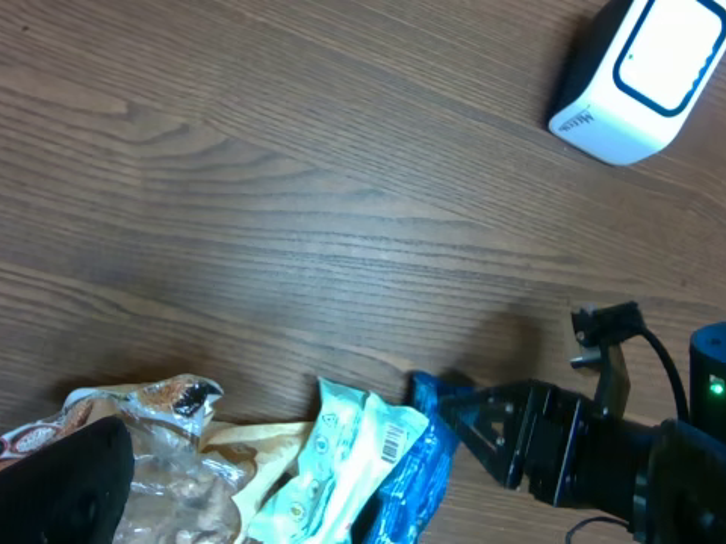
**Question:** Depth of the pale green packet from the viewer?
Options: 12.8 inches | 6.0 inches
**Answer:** 12.8 inches

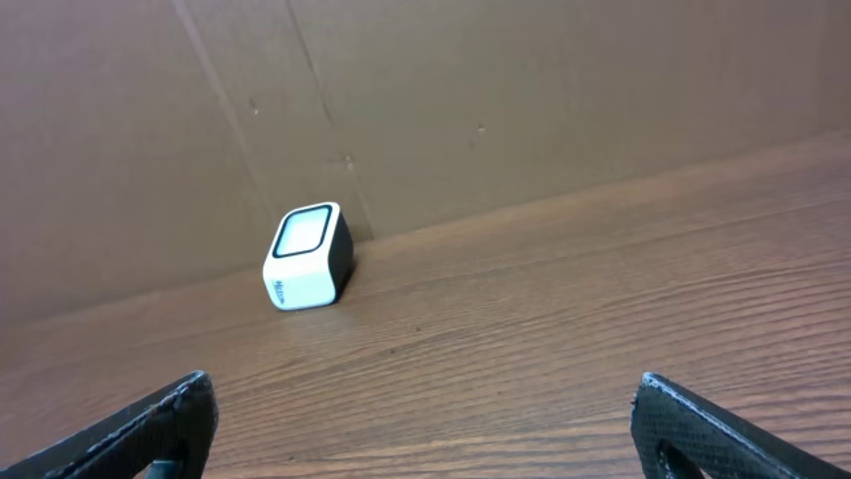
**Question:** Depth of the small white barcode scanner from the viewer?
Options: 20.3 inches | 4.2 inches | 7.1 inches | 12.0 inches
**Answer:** 20.3 inches

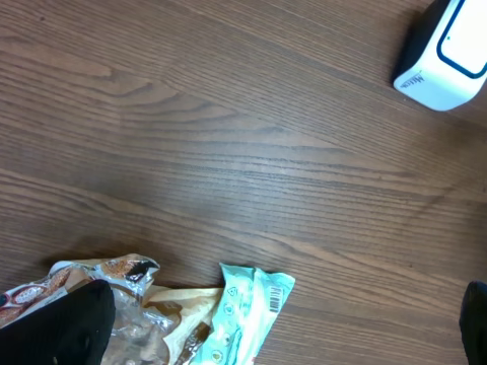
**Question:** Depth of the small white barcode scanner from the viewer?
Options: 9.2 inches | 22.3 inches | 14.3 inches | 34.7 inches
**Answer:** 14.3 inches

